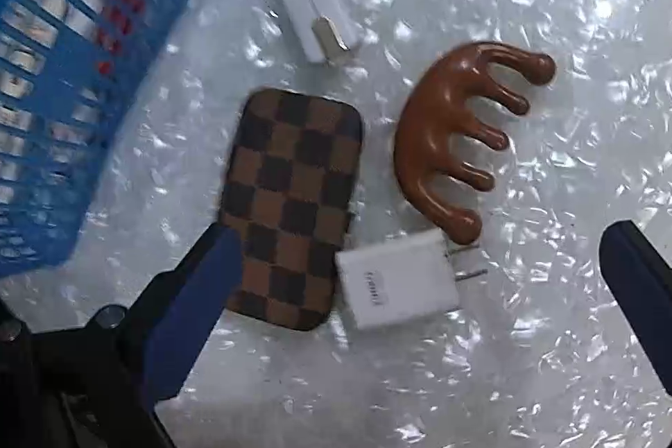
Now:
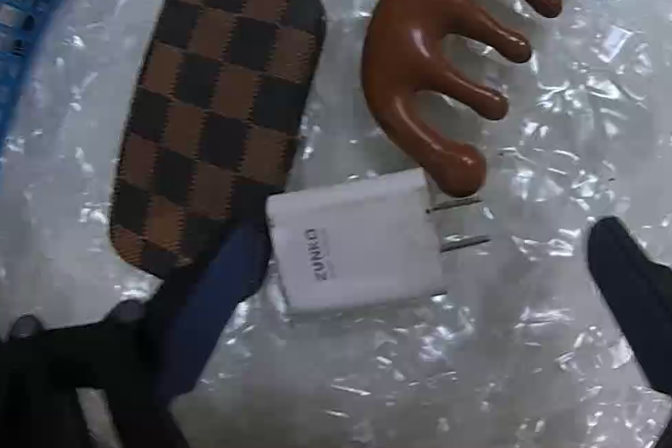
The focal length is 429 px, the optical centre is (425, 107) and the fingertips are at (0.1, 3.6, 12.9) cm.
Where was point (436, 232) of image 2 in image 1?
[452, 269]
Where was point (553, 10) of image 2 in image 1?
[522, 110]
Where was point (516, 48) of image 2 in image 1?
[497, 141]
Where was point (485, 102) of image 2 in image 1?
[478, 180]
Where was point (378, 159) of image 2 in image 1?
[407, 222]
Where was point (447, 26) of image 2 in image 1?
[449, 128]
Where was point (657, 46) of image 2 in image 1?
[605, 123]
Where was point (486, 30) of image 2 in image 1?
[476, 130]
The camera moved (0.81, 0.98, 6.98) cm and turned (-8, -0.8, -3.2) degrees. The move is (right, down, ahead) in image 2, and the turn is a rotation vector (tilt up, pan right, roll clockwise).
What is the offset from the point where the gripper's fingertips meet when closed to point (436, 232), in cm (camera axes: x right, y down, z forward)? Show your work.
Match in image 1: (452, 269)
Lens distortion: too large to triangulate
Estimated depth: about 12.2 cm
Right of the camera = (x - centre x) * depth / focal length = (436 - 425) * 12.2 / 429 = 0.3 cm
Down from the camera = (y - centre y) * depth / focal length = (232 - 107) * 12.2 / 429 = 3.6 cm
From the fingertips = (right, down, depth) - fingertips = (0.3, 3.6, 12.2) - (0.1, 3.6, 12.9) = (0.2, 0.0, -0.7) cm
Between the fingers? yes
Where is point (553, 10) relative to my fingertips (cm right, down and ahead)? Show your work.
Match in image 1: (522, 110)
Lens distortion: too large to triangulate
Estimated depth: about 14.9 cm
Right of the camera: about 4.7 cm
Down from the camera: about -3.6 cm
From the fingertips = (right, down, depth) - fingertips = (4.7, -3.6, 14.9) - (0.1, 3.6, 12.9) = (4.6, -7.2, 2.0) cm
Between the fingers? no
